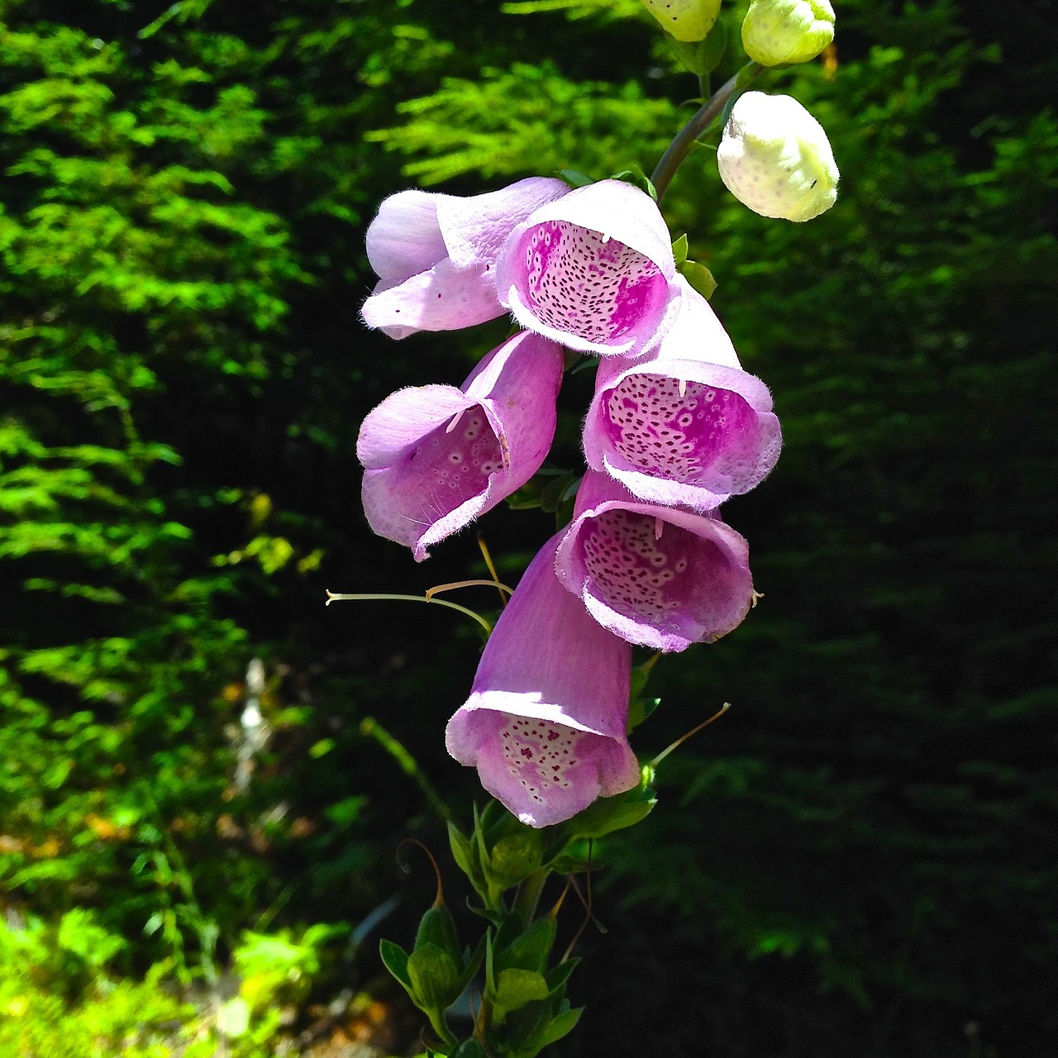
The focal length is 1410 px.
Prompt: Could you work out the distance between the drooping flower bell at 547,706 and the point at 636,355?
A) 103 millimetres
B) 16 millimetres
C) 29 millimetres
D) 55 millimetres
Response: D

Prompt: What's the z-distance of the point at 617,275 from the camera?
A) 33 millimetres
B) 63 millimetres
C) 120 millimetres
D) 229 millimetres
Response: D

Prompt: Could you estimate how far the drooping flower bell at 547,706 is from the camera?
A) 215 millimetres
B) 460 millimetres
C) 100 millimetres
Response: A

